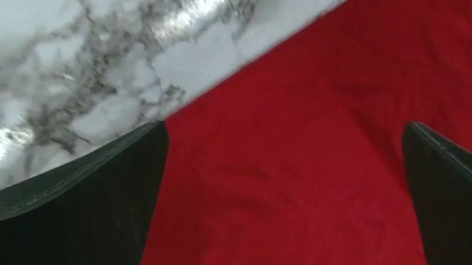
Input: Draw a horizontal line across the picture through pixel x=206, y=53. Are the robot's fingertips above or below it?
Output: below
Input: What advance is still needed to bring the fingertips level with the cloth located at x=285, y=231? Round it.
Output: 3 cm
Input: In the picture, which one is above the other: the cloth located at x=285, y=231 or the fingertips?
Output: the fingertips
